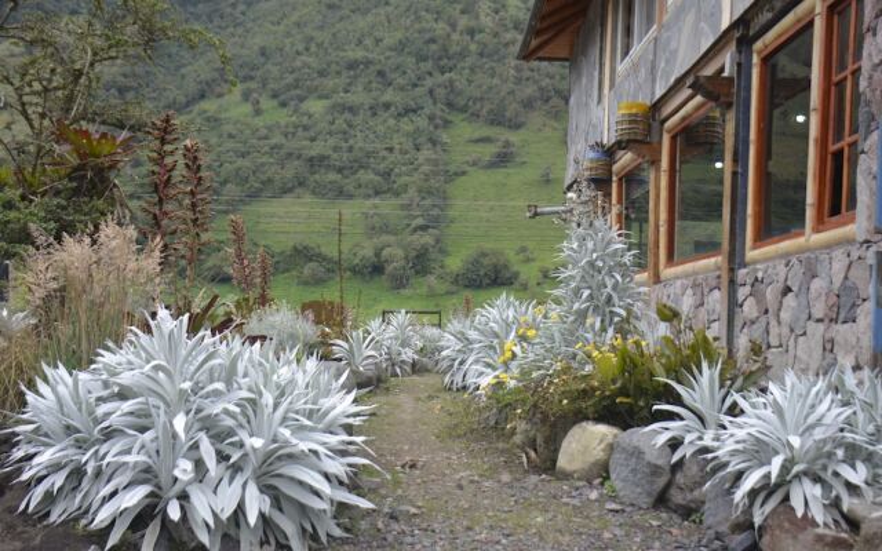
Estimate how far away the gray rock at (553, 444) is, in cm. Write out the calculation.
Edges: (567, 418), (541, 468)
Actual size ≈ 33.6 cm
Size in pixels = √((567 − 541)² + (468 − 418)²) = 56 px
Focal length ≈ 720 px
Distance = focal length × actual size ÷ size in pixels = 720 × 33.6 ÷ 56 = 432.0 cm
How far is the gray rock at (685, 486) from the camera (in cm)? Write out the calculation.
Edges: (701, 458), (679, 514)
Actual size ≈ 28.9 cm
Size in pixels = √((701 − 679)² + (514 − 458)²) = 60 px
Distance = focal length × actual size ÷ size in pixels = 720 × 28.9 ÷ 60 = 346.8 cm
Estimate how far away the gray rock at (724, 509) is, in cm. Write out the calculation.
Edges: (721, 482), (721, 538)
Actual size ≈ 24.3 cm
Size in pixels = 538 − 482 = 56 px
Distance = focal length × actual size ÷ size in pixels = 720 × 24.3 ÷ 56 = 312.4 cm
